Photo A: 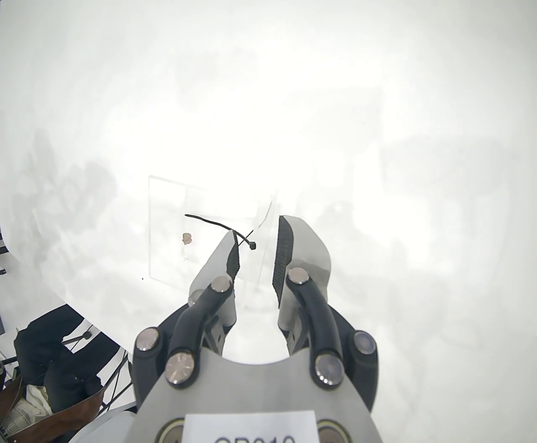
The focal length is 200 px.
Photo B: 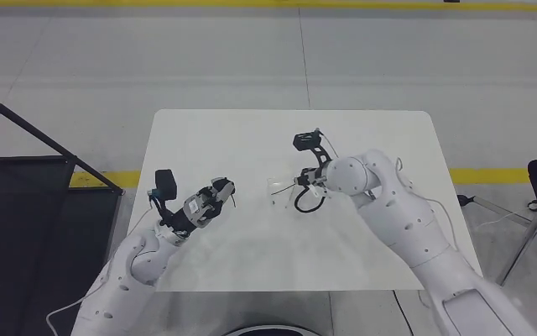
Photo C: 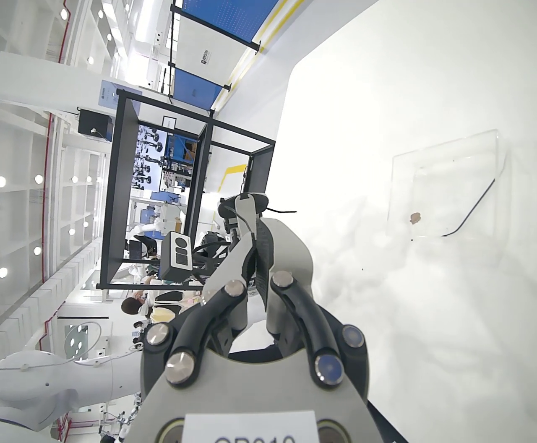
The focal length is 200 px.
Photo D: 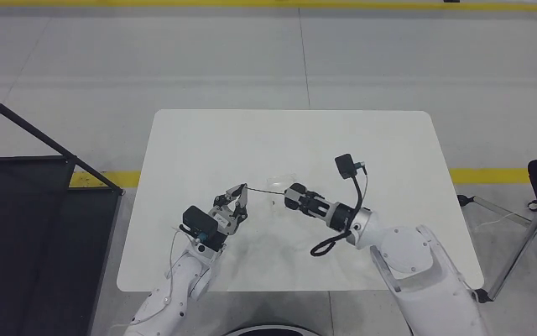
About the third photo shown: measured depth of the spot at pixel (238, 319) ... 0.083 meters
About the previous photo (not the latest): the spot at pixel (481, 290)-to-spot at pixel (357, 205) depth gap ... 0.144 meters
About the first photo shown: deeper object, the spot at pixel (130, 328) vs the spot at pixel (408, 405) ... The spot at pixel (130, 328)
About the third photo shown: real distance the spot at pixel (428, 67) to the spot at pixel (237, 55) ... 3.872 meters
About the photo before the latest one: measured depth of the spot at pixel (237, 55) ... 3.155 meters
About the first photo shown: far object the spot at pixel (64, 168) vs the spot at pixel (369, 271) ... The spot at pixel (64, 168)
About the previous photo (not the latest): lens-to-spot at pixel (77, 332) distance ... 3.862 meters
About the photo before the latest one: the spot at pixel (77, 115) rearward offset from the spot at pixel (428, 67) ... 3.251 meters
